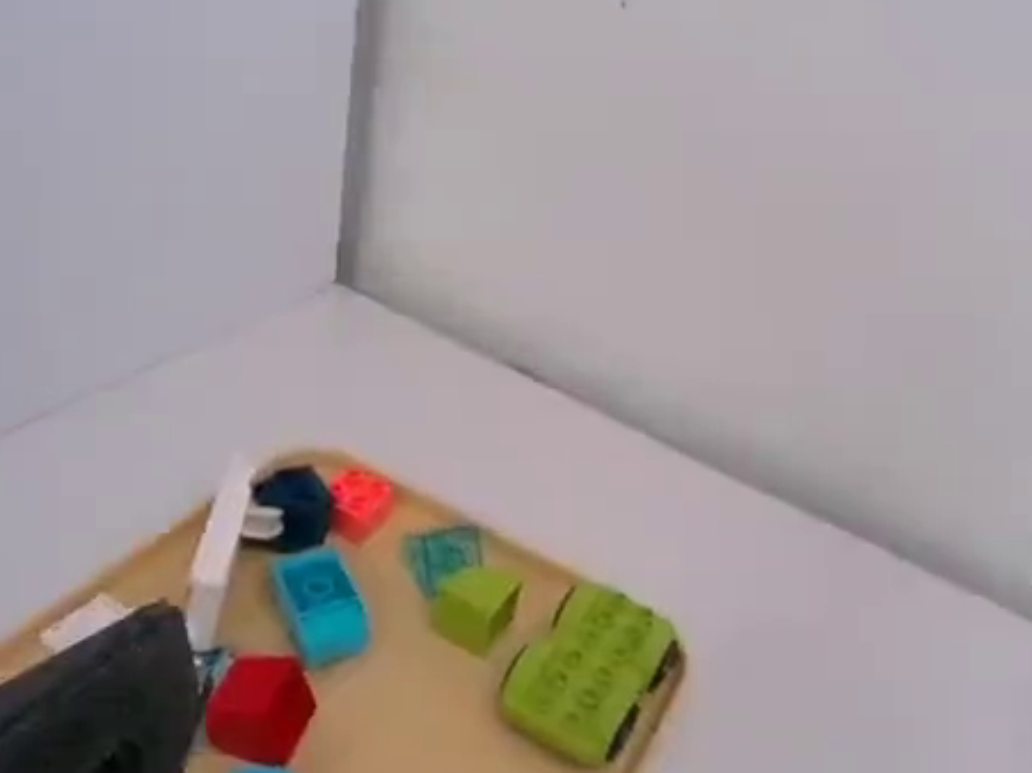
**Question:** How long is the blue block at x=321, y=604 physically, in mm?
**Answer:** roughly 58 mm

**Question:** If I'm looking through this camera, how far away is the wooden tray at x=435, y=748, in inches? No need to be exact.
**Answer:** roughly 16 in

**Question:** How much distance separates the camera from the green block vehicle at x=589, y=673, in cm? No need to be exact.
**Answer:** roughly 43 cm

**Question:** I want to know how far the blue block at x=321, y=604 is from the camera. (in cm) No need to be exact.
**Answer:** roughly 43 cm

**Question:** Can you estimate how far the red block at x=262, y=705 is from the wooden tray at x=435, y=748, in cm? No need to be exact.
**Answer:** roughly 8 cm

